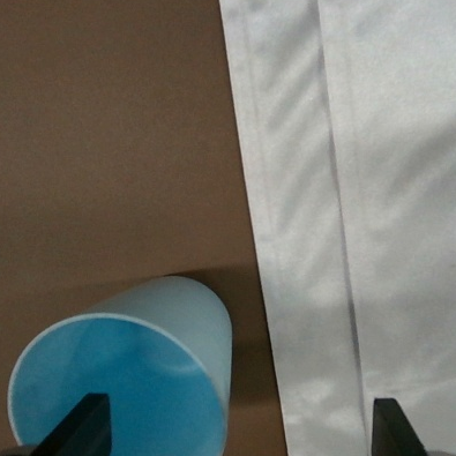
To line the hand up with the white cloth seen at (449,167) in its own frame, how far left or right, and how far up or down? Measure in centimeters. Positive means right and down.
(9.3, -9.5)

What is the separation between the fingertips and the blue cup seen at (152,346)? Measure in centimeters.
8.8

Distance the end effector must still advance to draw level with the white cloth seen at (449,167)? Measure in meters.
0.051

